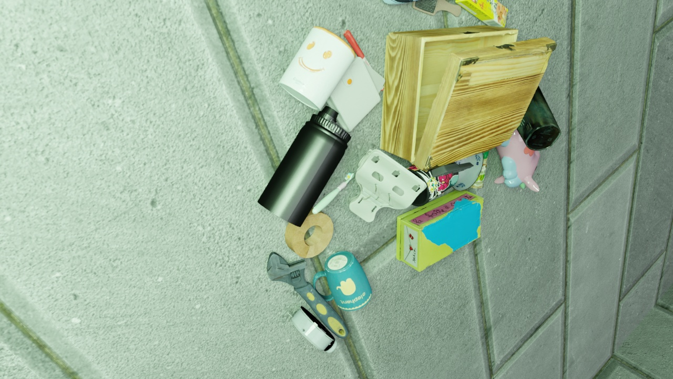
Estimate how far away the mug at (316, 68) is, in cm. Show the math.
Opposite edges: (338, 36), (297, 99)
Real size parallel to the image plane ≈ 12.0 cm
Size in pixels = sqrt((338 - 297)^2 + (99 - 36)^2) = 75 px
Focal length ≈ 480 px
Distance from the camera = focal length * real size / size in pixels = 480 * 12.0 / 75 = 76.8 cm
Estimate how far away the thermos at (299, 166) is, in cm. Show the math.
Opposite edges: (337, 113), (276, 216)
Real size parallel to the image plane ≈ 20.3 cm
Size in pixels = sqrt((337 - 276)^2 + (216 - 113)^2) = 120 px
Distance from the camera = focal length * real size / size in pixels = 480 * 20.3 / 120 = 81.2 cm
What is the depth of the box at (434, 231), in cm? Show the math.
Opposite edges: (396, 250), (481, 209)
Real size parallel to the image plane ≈ 22.3 cm
Size in pixels = sqrt((481 - 396)^2 + (250 - 209)^2) = 94 px
Distance from the camera = focal length * real size / size in pixels = 480 * 22.3 / 94 = 113.9 cm
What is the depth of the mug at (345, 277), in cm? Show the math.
Opposite edges: (325, 261), (369, 300)
Real size parallel to the image plane ≈ 12.1 cm
Size in pixels = sqrt((369 - 325)^2 + (300 - 261)^2) = 59 px
Distance from the camera = focal length * real size / size in pixels = 480 * 12.1 / 59 = 98.4 cm
